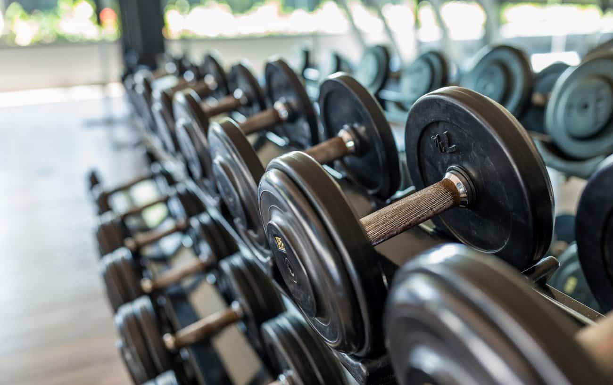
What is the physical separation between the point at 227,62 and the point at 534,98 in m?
4.96

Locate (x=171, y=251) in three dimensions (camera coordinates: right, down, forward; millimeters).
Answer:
(-610, 267, 2148)

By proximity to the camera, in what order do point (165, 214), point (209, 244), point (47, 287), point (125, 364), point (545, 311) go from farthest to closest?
point (165, 214)
point (47, 287)
point (209, 244)
point (125, 364)
point (545, 311)

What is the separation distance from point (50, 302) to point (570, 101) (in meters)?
1.91

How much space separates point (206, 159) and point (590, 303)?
3.07 feet

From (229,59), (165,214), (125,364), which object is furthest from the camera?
(229,59)

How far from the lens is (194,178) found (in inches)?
59.6

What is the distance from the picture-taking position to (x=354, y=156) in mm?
964

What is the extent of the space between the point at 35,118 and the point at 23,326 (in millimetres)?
3664

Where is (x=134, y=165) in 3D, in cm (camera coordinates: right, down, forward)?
(-122, -19, 337)

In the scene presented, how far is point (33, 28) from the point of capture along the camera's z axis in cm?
541

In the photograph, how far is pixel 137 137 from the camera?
13.0ft

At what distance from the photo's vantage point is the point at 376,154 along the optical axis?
917mm

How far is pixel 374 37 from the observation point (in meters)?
7.02

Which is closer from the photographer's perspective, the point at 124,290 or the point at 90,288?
the point at 124,290

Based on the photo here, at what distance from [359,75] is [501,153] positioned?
168 centimetres

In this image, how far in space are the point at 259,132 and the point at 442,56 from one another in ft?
2.78

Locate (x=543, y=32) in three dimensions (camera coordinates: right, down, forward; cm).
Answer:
(305, -205, 609)

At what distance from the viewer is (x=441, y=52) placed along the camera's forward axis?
1.85 meters

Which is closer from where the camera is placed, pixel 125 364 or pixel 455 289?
pixel 455 289

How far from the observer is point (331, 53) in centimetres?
251

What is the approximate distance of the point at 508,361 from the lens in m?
0.30

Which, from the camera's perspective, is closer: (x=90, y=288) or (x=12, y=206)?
(x=90, y=288)
